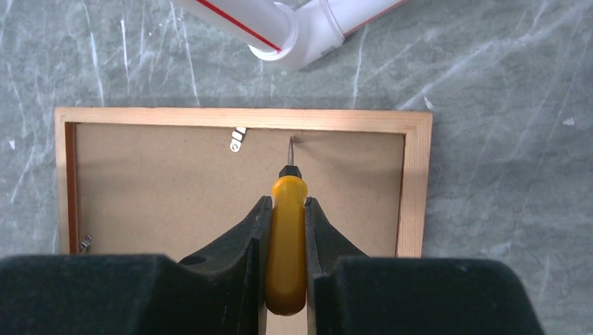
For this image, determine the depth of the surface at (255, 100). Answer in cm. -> Depth: 23.8cm.
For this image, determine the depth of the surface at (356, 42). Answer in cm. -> Depth: 20.9cm.
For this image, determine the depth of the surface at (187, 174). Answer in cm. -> Depth: 25.4cm.
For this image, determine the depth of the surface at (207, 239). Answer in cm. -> Depth: 25.2cm.
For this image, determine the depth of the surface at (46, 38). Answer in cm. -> Depth: 31.0cm.
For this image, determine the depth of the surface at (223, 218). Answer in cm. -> Depth: 24.6cm.
